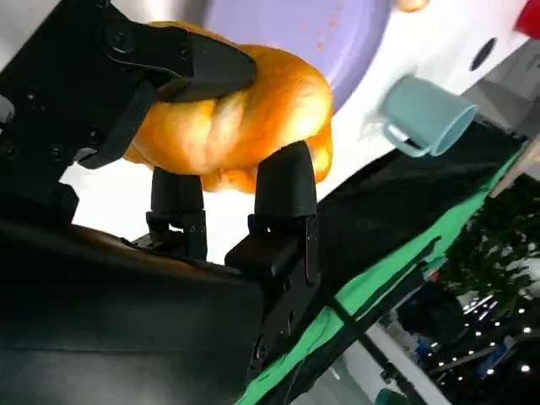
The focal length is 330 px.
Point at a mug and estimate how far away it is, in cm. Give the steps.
Position in the image: (426, 114)
Opposite edges: (383, 100), (458, 138)
Apparent size = √((458 - 383)² + (138 - 100)²) = 84 px
True size ≈ 11.1 cm
Depth = focal length × true size / apparent size = 330 × 11.1 / 84 = 43.6 cm
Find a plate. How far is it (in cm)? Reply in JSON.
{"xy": [337, 35], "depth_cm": 29.1}
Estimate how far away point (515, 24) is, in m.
0.556
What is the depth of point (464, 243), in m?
3.160
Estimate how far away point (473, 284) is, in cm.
312.2
